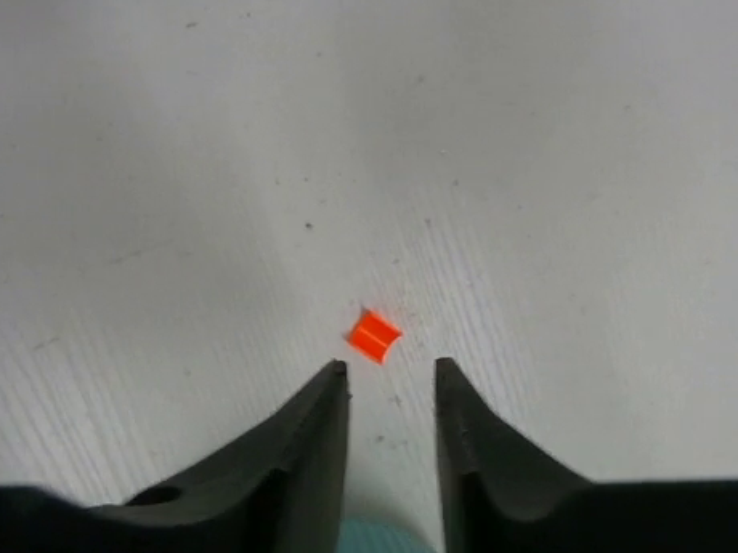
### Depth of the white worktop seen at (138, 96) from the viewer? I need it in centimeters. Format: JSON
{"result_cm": 23.9}

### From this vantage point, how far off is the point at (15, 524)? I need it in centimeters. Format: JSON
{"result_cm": 3.4}

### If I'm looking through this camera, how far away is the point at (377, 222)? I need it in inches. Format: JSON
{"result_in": 10.1}

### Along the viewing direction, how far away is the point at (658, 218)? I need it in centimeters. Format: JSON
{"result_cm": 27.8}

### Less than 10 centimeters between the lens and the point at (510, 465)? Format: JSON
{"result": true}

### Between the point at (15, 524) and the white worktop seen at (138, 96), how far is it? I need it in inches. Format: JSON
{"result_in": 9.0}

